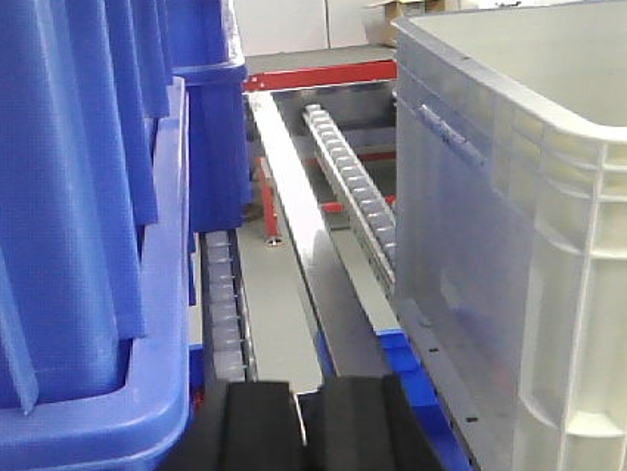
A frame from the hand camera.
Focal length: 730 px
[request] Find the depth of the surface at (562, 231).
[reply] 29.1 centimeters
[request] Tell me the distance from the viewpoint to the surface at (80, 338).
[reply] 21.3 centimeters
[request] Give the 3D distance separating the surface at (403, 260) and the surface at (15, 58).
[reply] 41.2 centimeters
